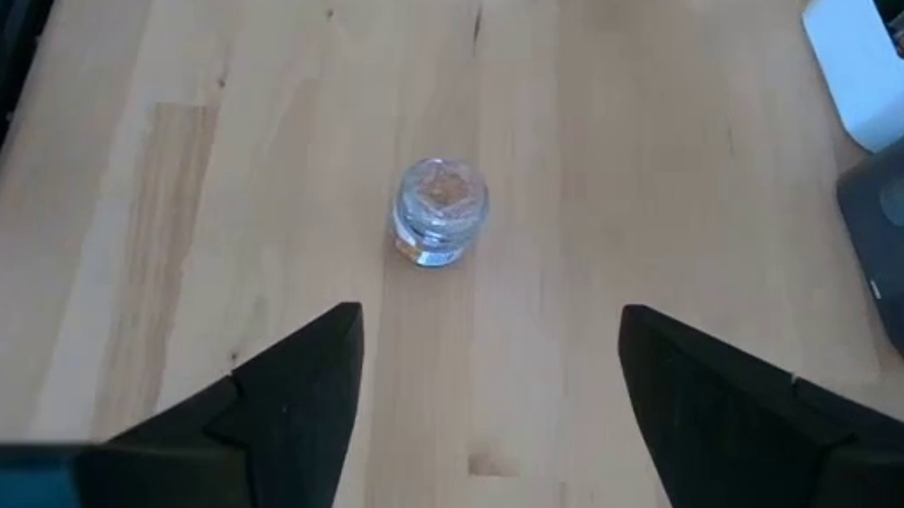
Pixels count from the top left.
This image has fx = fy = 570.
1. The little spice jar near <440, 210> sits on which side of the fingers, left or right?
left
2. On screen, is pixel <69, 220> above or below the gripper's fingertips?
above
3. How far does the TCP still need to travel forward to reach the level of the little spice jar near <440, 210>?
13.6 centimetres
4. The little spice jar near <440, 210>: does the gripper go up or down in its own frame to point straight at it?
down
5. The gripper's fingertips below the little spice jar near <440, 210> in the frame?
yes
